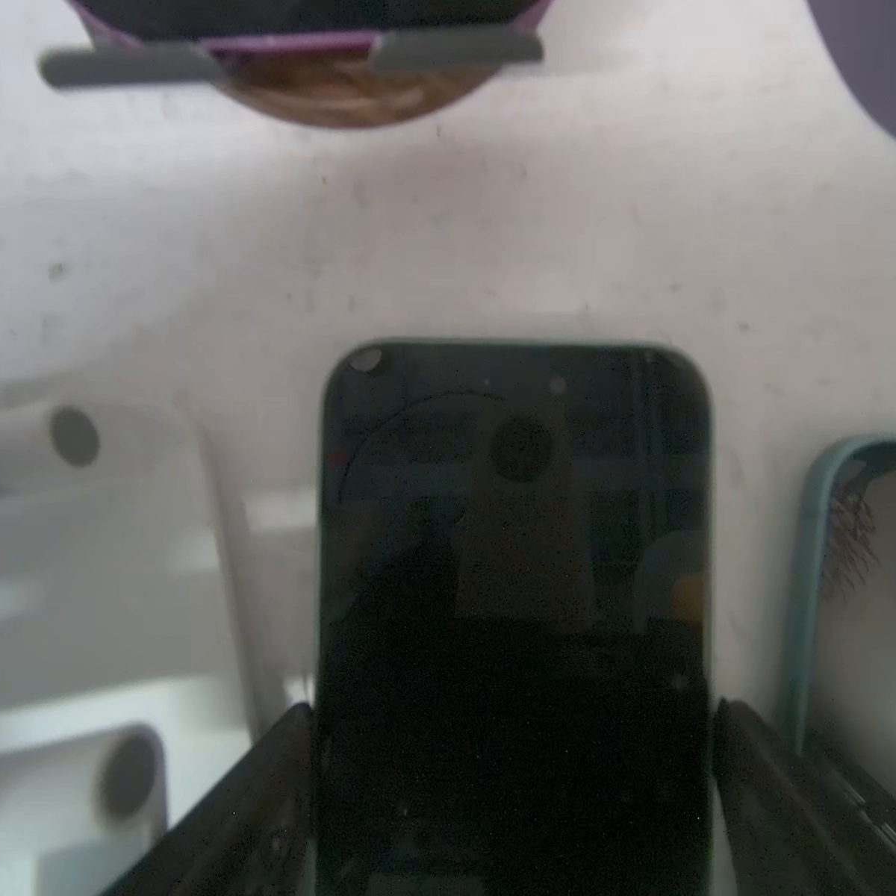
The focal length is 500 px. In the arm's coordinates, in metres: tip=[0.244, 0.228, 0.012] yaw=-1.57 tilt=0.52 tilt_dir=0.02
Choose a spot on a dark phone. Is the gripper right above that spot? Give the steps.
Dark phone: at (515, 543)
Going straight down, the gripper lands at: (517, 727)
Offset right in the image ≈ 0.000 m
Offset up in the image ≈ 0.033 m
Image right, in the arm's axes = (cos(yaw), sin(yaw)) = (cos(-1.57), sin(-1.57)) = (0.001, -1.000)
Image up, in the arm's axes = (-sin(yaw), cos(yaw)) = (1.000, 0.001)
Move = offset right · image right + offset up · image up = 0.000 · (0.001, -1.000) + 0.033 · (1.000, 0.001) = (0.033, 0.000) m
New position = tip + move = (0.244, 0.228) + (0.033, 0.000) = (0.277, 0.228) m
Length of the move = √(0.033² + 0.000²) = 0.033 m
Lined up (within 0.02 m)? 0.033 ≥ 0.02, so no
